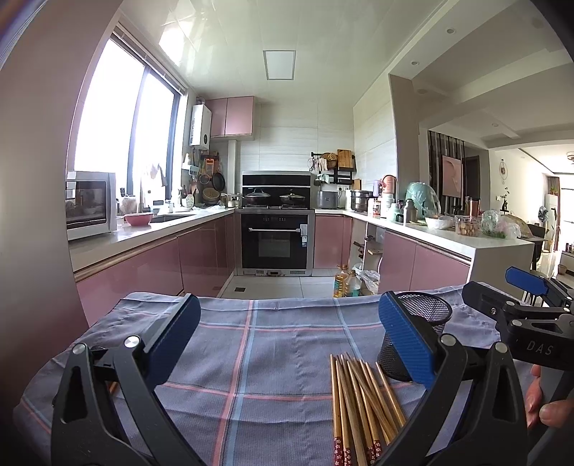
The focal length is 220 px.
Input: Test: the oven at [278, 238] width greater than 0.4 m?
Output: Yes.
Input: Distance of the blue-grey plaid cloth from the lens (metres)?
Output: 0.20
